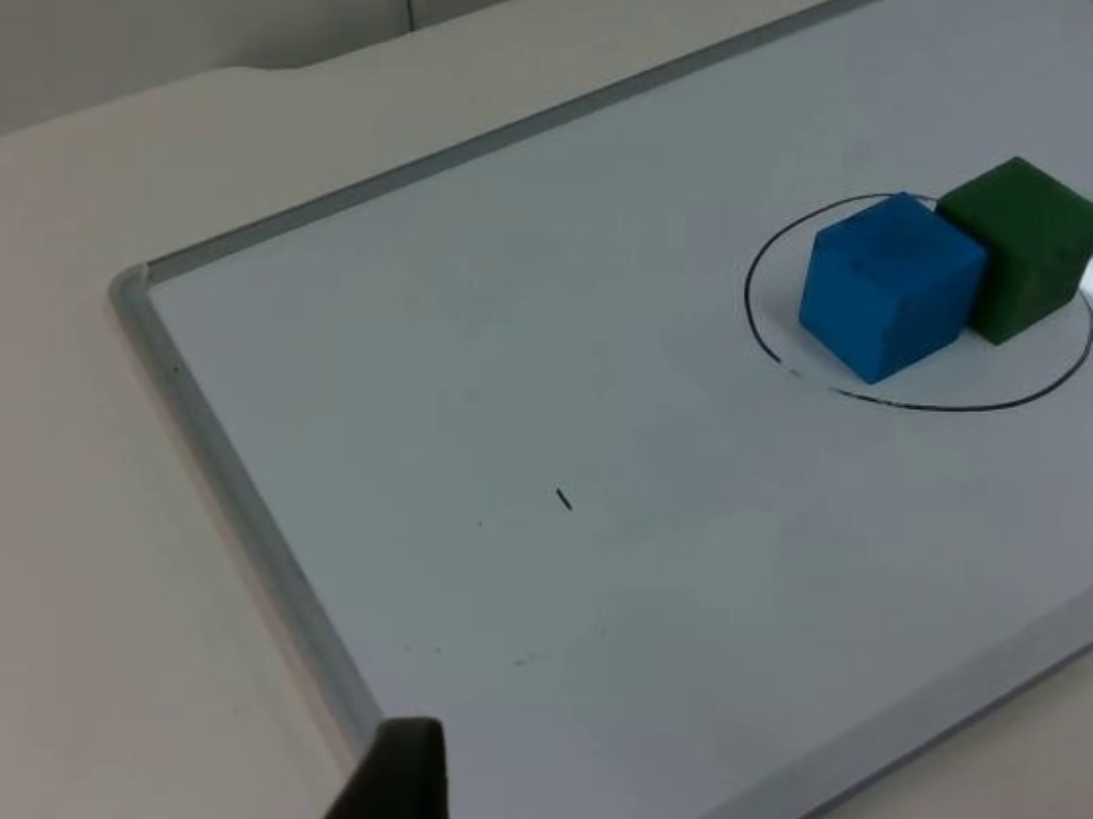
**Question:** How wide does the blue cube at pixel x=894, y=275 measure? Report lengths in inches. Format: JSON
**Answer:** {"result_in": 2.9}

